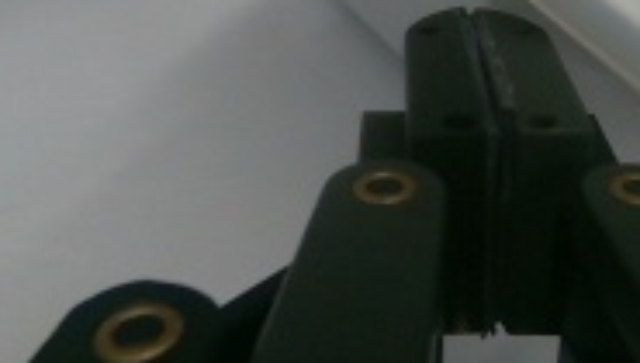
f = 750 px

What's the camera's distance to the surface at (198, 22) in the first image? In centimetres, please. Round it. 15
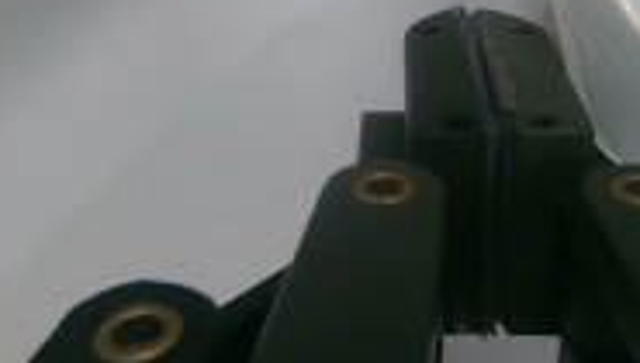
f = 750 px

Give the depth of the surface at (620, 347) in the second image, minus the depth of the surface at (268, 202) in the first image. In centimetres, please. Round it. -7
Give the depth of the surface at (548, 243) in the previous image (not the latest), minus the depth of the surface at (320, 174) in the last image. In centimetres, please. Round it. -5
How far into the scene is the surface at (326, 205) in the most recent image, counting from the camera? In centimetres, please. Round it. 8
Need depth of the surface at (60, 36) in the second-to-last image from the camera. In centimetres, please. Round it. 15
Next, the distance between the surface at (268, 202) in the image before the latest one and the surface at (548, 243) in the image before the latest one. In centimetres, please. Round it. 7
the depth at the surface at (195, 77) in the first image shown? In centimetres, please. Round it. 15
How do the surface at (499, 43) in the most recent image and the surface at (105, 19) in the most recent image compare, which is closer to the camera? surface at (499, 43) in the most recent image
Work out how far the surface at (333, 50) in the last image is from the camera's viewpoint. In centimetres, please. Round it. 14
